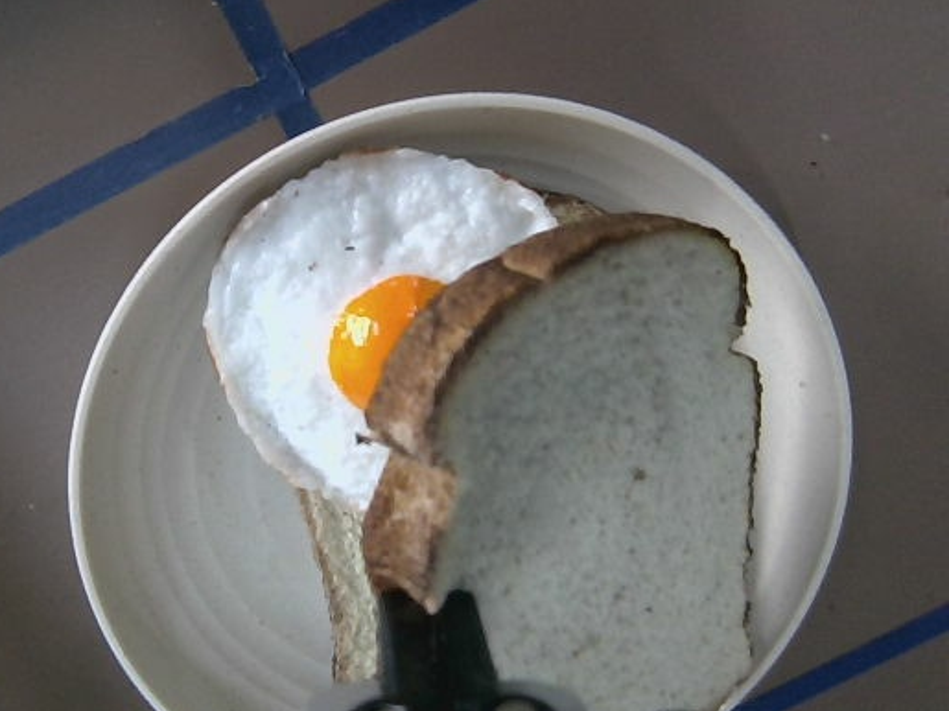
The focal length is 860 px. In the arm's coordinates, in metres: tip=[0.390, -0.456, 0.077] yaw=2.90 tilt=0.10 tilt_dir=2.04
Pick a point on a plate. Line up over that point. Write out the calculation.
Plate: pixel (166, 522)
Spot straight below the gripper: (385, 484)
Gap right in the picture ≈ -0.061 m
Gap up in the picture ≈ -0.005 m
Picture right, in the arm's axes = (cos(yaw), sin(yaw)) = (cos(2.90), sin(2.90)) = (-0.971, 0.239)
Picture up, in the arm's axes = (-sin(yaw), cos(yaw)) = (-0.239, -0.971)
Move = gap right * picture right + gap up * picture up = -0.061 * (-0.971, 0.239) + (-0.005) * (-0.239, -0.971) = (0.060, -0.010) m
Target = tip + move = (0.390, -0.456) + (0.060, -0.010) = (0.450, -0.466) m
Length of the move = sqrt(0.060^2 + (-0.010)^2) = 0.061 m
Already lined up (within 0.02 m)? 0.061 >= 0.02, so no
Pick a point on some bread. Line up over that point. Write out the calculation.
Bread: pixel (599, 448)
Spot straight below the gripper: (385, 484)
Gap right in the picture ≈ 0.032 m
Gap up in the picture ≈ 0.036 m
Picture right, in the arm's axes = (cos(yaw), sin(yaw)) = (cos(2.90), sin(2.90)) = (-0.971, 0.239)
Picture up, in the arm's axes = (-sin(yaw), cos(yaw)) = (-0.239, -0.971)
Move = gap right * picture right + gap up * picture up = 0.032 * (-0.971, 0.239) + 0.036 * (-0.239, -0.971) = (-0.040, -0.027) m
Target = tip + move = (0.390, -0.456) + (-0.040, -0.027) = (0.350, -0.483) m
Length of the move = sqrt((-0.040)^2 + (-0.027)^2) = 0.048 m
Already lined up (within 0.02 m)? 0.048 >= 0.02, so no
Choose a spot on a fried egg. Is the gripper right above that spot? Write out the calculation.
Fried egg: pixel (343, 301)
Spot straight below the gripper: (385, 484)
Gap right in the picture ≈ -0.012 m
Gap up in the picture ≈ 0.057 m
Picture right, in the arm's axes = (cos(yaw), sin(yaw)) = (cos(2.90), sin(2.90)) = (-0.971, 0.239)
Picture up, in the arm's axes = (-sin(yaw), cos(yaw)) = (-0.239, -0.971)
Move = gap right * picture right + gap up * picture up = -0.012 * (-0.971, 0.239) + 0.057 * (-0.239, -0.971) = (-0.002, -0.058) m
Target = tip + move = (0.390, -0.456) + (-0.002, -0.058) = (0.388, -0.514) m
Length of the move = sqrt((-0.002)^2 + (-0.058)^2) = 0.058 m
Lined up (within 0.02 m)? 0.058 >= 0.02, so no
